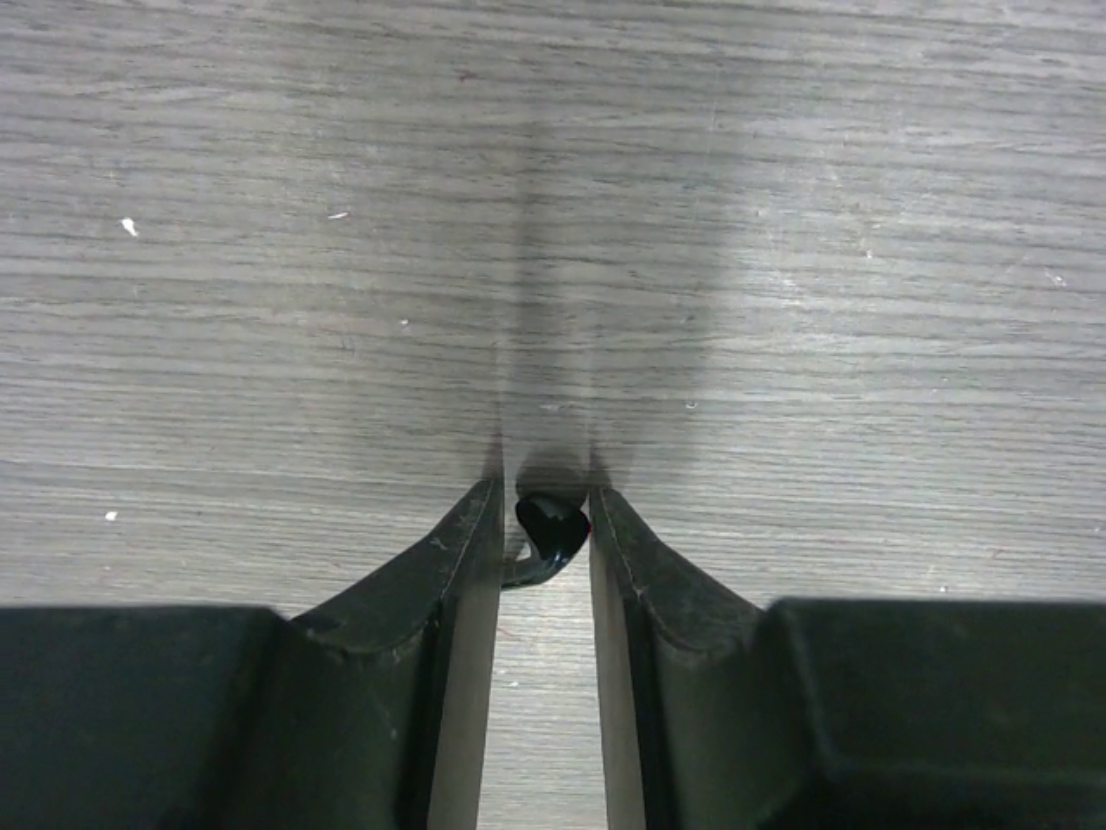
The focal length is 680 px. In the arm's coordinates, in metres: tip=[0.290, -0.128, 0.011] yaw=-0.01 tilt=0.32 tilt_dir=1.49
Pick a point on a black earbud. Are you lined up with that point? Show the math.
Black earbud: pixel (559, 528)
Where the gripper would land: (543, 494)
Offset right in the picture: about 0.004 m
Offset up in the picture: about -0.005 m
Picture right, in the arm's axes = (cos(yaw), sin(yaw)) = (cos(-0.01), sin(-0.01)) = (1.000, -0.010)
Picture up, in the arm's axes = (-sin(yaw), cos(yaw)) = (0.010, 1.000)
Move = offset right * picture right + offset up * picture up = 0.004 * (1.000, -0.010) + (-0.005) * (0.010, 1.000) = (0.004, -0.005) m
Target = tip + move = (0.290, -0.128) + (0.004, -0.005) = (0.294, -0.133) m
Distance to move = sqrt(0.004^2 + (-0.005)^2) = 0.006 m
Lined up (within 0.02 m)? 0.006 < 0.02, so yes
